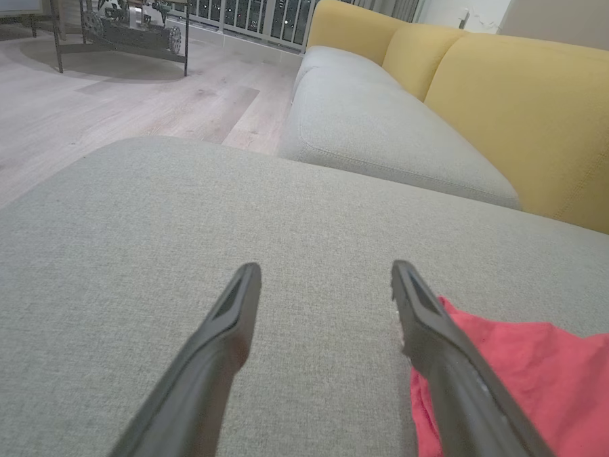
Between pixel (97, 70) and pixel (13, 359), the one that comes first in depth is pixel (13, 359).
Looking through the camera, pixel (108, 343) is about 20.6 cm away.
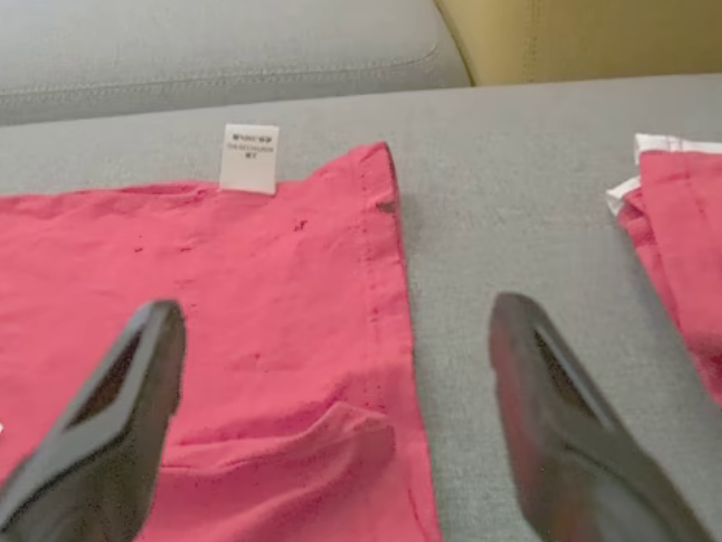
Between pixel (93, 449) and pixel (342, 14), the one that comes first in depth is pixel (93, 449).
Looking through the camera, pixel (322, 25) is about 70.7 cm away.
